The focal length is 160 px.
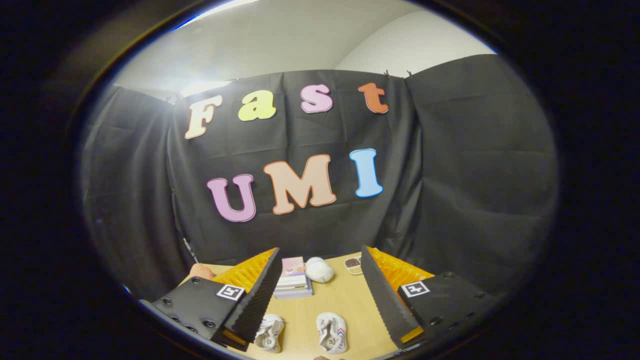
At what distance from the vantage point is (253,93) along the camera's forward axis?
78.2 centimetres

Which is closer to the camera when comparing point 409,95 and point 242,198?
point 242,198

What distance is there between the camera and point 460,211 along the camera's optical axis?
2.289 feet

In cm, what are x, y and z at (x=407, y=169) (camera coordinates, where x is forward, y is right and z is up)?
(100.3, 55.8, 13.1)

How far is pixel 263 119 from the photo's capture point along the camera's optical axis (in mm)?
816

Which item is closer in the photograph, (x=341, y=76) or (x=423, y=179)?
(x=341, y=76)

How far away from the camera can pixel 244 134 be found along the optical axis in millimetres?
804

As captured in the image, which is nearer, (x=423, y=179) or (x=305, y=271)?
(x=305, y=271)

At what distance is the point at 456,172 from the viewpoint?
0.727 metres

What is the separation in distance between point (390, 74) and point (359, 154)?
3.183 ft

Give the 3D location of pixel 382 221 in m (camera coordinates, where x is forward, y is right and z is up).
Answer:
(0.963, 0.362, -0.255)

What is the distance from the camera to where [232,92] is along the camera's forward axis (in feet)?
2.487

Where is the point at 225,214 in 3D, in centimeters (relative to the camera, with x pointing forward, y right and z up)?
(83.1, -58.1, -19.3)

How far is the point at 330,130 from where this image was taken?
88.9 cm

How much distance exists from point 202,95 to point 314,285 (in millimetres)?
1460

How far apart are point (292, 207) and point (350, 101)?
809 mm

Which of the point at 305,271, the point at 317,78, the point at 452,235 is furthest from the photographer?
the point at 317,78

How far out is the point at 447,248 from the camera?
2.479 feet

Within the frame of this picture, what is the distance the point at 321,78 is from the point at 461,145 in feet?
3.207

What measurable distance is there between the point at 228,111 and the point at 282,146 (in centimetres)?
45.3

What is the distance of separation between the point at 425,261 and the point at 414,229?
314 mm

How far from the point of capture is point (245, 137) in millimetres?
807

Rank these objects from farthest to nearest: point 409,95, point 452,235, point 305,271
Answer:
1. point 409,95
2. point 452,235
3. point 305,271
